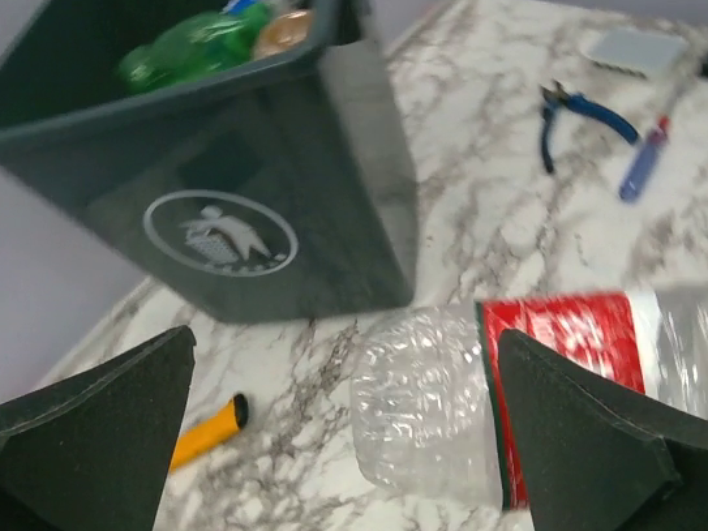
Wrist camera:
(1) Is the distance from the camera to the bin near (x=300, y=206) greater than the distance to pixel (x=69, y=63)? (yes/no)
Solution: No
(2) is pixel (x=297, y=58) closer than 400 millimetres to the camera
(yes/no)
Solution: Yes
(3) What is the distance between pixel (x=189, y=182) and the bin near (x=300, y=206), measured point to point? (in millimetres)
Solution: 86 millimetres
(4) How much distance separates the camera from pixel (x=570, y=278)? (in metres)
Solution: 0.529 metres
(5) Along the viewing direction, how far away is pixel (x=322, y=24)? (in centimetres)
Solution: 30.1 centimetres
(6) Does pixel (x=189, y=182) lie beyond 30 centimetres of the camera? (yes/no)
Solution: Yes
